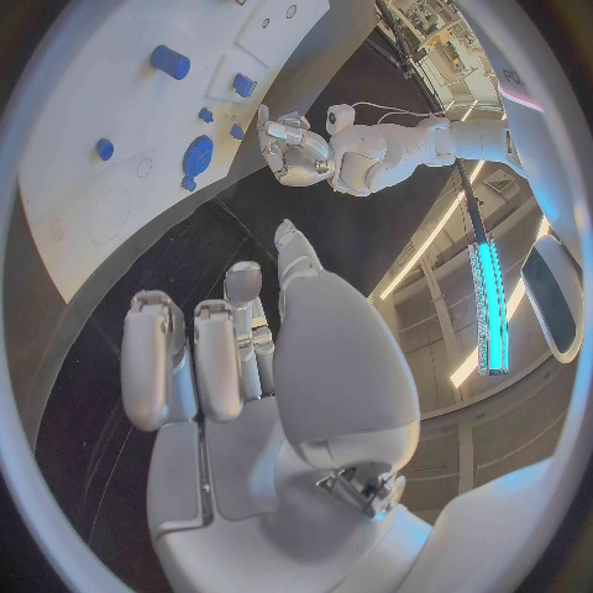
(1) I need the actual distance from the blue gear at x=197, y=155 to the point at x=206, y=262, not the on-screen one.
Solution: About 61.8 cm
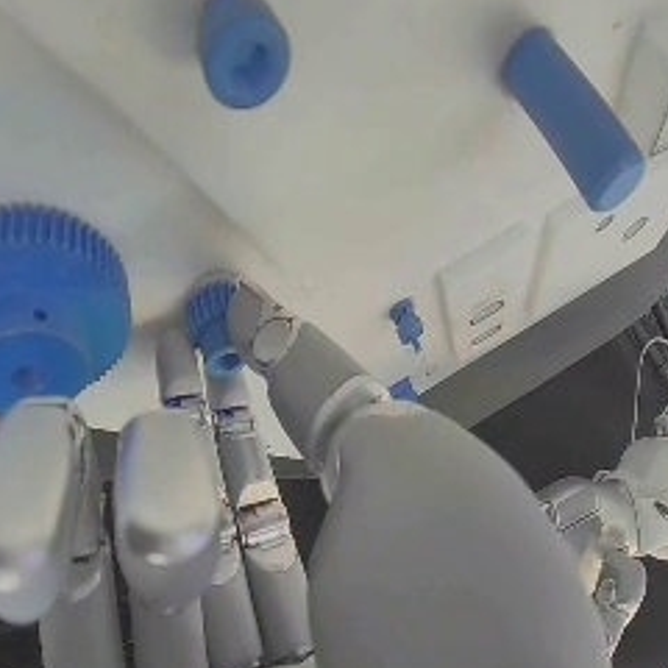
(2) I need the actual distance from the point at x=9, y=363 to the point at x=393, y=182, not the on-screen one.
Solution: About 11.1 cm
